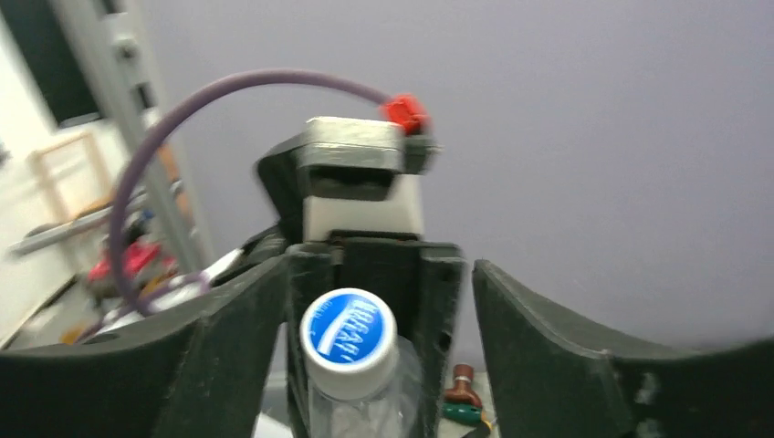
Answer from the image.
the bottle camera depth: 116 mm
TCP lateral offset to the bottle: 3 mm to the left
